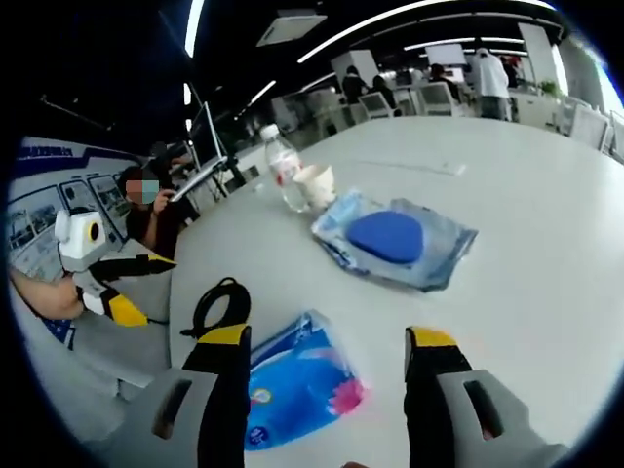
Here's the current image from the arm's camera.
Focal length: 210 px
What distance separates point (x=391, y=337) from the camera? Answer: approx. 15.9cm
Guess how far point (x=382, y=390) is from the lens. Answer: approx. 12.5cm
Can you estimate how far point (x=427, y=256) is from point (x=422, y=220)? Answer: approx. 5.9cm
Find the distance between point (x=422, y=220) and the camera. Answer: approx. 24.1cm
